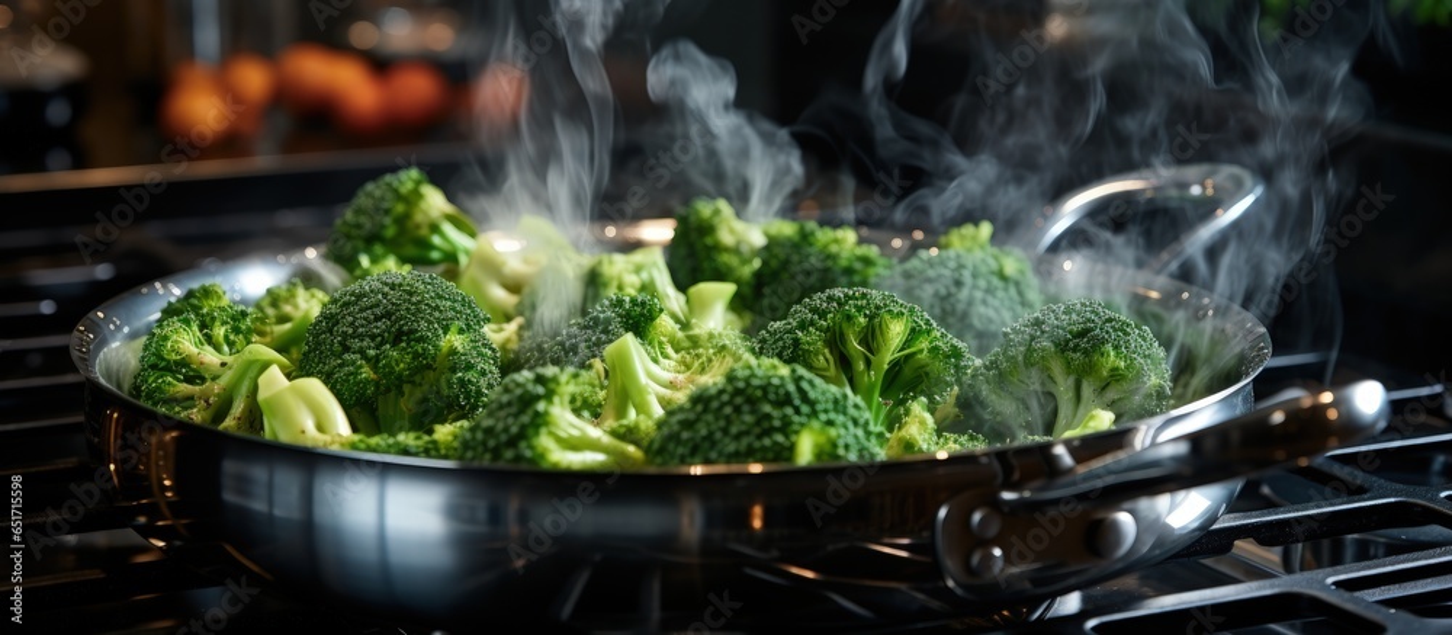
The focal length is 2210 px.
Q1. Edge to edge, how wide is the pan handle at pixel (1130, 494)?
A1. 0.03 m

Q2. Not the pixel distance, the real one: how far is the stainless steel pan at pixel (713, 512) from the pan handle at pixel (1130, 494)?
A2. 0.10 m

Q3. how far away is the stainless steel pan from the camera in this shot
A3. 0.50 m

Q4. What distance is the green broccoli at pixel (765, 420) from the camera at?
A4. 0.53 m

